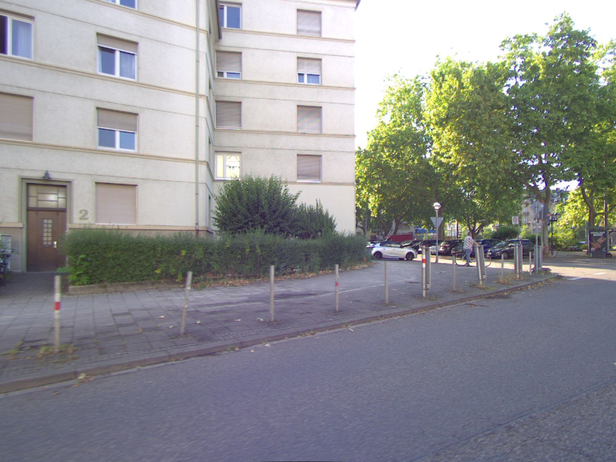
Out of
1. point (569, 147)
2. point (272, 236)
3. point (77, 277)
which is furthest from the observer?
point (569, 147)

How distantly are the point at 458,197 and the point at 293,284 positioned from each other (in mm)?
47064

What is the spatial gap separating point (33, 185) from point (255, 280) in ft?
33.5

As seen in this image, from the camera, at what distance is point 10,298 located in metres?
8.20

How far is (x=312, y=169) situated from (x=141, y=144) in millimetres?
10926

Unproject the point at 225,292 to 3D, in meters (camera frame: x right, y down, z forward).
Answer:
(-2.06, 1.46, 9.35)

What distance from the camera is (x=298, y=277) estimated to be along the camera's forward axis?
41.2 feet

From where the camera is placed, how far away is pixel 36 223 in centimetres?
1483

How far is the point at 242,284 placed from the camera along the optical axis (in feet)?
35.3

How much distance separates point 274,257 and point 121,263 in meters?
4.80

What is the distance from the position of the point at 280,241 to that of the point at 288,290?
11.6 ft

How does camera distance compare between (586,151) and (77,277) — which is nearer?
(77,277)

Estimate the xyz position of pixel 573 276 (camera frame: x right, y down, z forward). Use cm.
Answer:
(936, 154, 1344)

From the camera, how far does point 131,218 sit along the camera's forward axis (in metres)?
16.4

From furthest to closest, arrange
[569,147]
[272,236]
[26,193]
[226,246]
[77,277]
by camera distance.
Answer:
[569,147], [26,193], [272,236], [226,246], [77,277]

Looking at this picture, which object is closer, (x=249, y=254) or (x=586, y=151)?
(x=249, y=254)

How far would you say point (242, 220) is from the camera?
14666 millimetres

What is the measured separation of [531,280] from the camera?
494 inches

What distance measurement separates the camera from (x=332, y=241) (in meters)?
15.7

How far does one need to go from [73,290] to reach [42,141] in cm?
875

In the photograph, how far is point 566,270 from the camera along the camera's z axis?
15697 mm

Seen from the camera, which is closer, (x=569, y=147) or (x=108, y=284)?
(x=108, y=284)

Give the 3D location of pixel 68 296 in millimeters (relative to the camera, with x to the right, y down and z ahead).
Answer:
(-5411, 1415, 8500)
